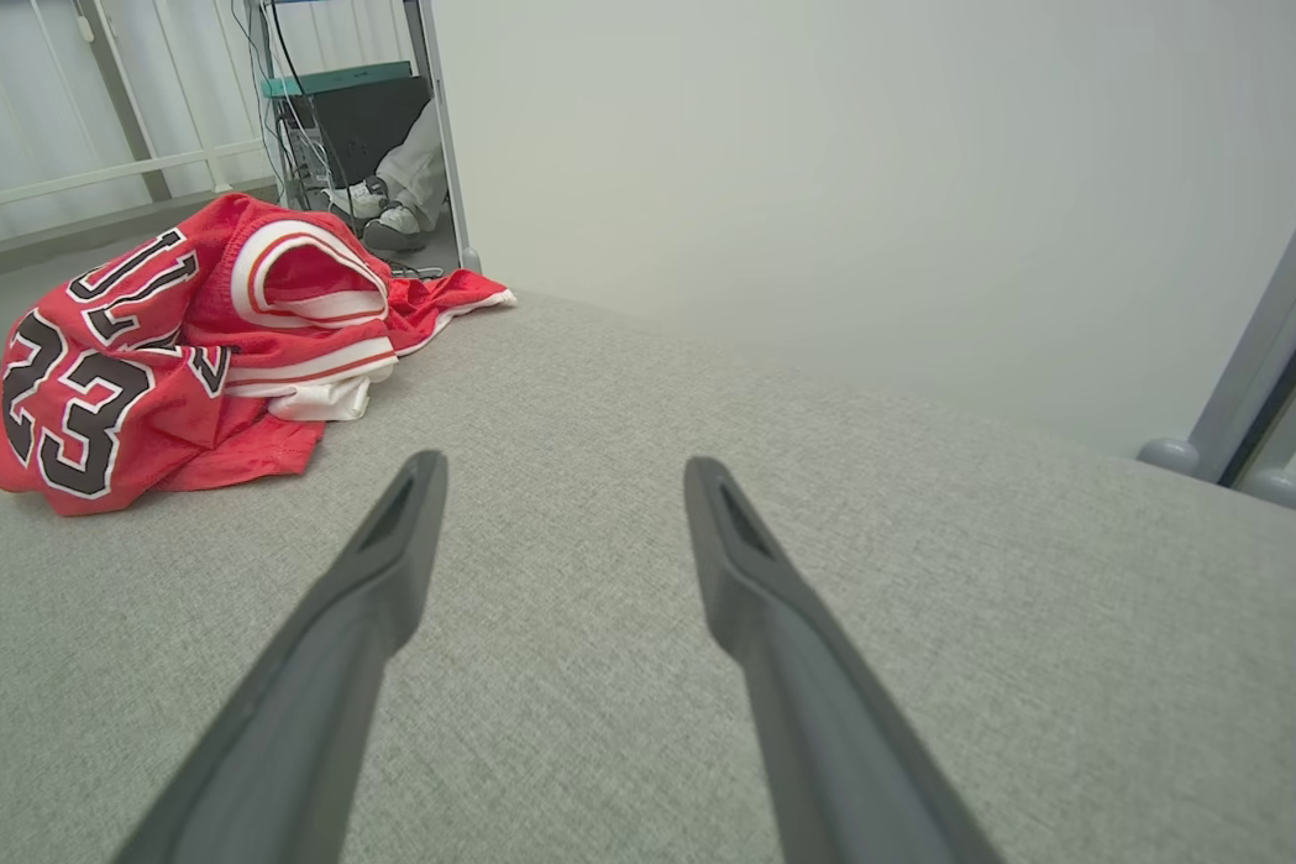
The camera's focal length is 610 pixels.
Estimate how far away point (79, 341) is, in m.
0.28
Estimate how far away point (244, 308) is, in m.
0.32
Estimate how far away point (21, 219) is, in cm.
201.1
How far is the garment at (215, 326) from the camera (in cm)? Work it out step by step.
Physical size ≈ 13.4 cm
Edge pixels: (164, 232), (296, 473)
Size in pixels = √((296 − 164)² + (473 − 232)²) = 275 px
Depth = focal length × physical size ÷ size in pixels = 610 × 13.4 ÷ 275 = 29.7 cm
